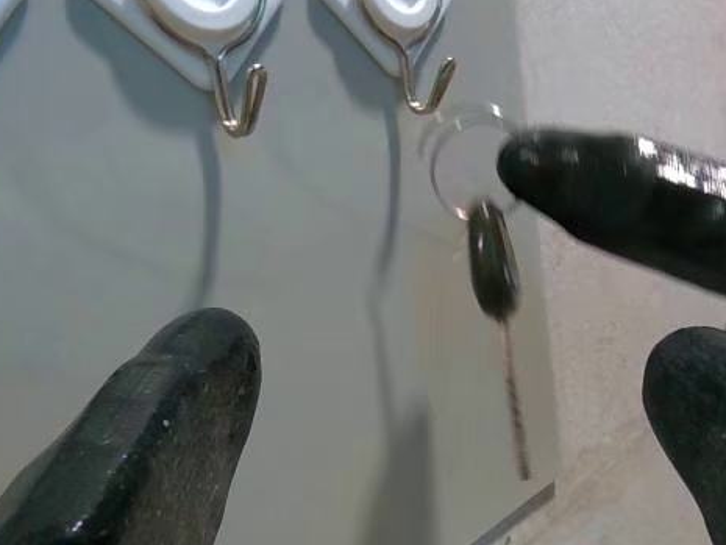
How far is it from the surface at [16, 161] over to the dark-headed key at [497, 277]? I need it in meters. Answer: 0.124
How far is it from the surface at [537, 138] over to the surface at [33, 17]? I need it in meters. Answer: 0.119
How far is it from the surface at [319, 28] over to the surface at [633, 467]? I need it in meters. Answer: 0.271
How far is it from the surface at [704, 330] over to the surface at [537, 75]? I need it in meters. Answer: 0.189
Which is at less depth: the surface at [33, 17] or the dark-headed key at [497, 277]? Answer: surface at [33, 17]
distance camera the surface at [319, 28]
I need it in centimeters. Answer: 18.7
